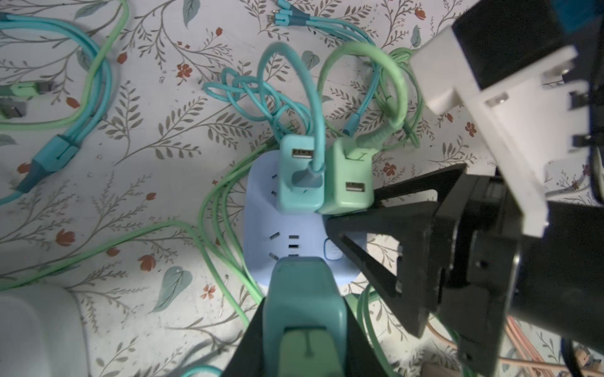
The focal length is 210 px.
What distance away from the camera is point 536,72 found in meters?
0.077

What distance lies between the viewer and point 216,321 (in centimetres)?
16.4

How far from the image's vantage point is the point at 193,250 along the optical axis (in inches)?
6.63

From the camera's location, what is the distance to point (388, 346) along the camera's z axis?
0.193 metres

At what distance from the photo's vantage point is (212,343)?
6.35 inches

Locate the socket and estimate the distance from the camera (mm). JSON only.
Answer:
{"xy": [288, 228], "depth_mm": 157}

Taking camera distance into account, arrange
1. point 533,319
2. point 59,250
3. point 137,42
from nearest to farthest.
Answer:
point 533,319 → point 59,250 → point 137,42

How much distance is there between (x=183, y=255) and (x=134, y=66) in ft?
0.509

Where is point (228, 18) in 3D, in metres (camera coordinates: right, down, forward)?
(-0.071, -0.155, 0.206)

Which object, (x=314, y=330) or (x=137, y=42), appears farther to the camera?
(x=137, y=42)

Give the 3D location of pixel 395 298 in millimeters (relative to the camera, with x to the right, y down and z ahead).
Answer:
(52, 57, 118)

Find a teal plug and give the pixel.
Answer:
[300,283]

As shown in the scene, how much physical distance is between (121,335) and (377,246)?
213 millimetres

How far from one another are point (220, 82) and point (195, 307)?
0.179m

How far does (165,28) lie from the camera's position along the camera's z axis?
0.191m

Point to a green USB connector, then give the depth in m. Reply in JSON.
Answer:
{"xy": [307, 349], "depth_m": 0.060}

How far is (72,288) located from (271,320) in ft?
0.566

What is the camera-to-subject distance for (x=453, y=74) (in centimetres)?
9.2

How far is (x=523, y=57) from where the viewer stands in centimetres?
7.8

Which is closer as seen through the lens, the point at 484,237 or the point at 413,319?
the point at 484,237
